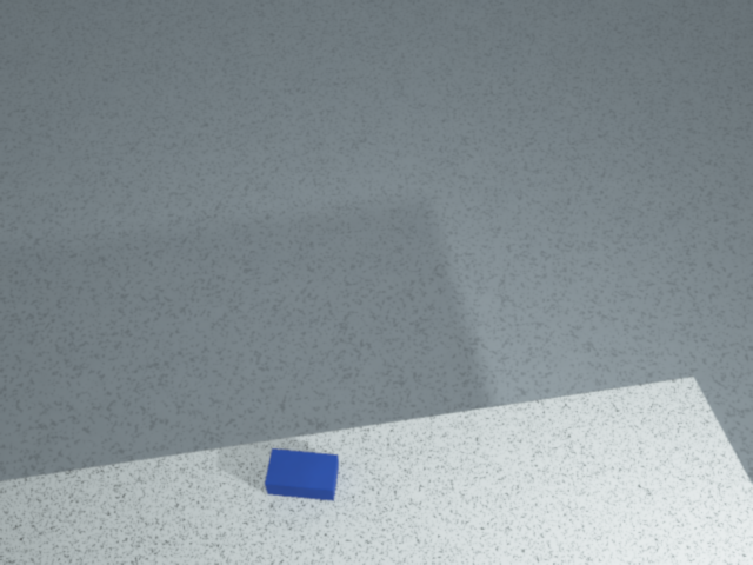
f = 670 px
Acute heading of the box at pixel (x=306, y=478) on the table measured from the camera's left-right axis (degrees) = 6
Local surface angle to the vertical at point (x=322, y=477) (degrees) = 90
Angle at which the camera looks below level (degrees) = 51
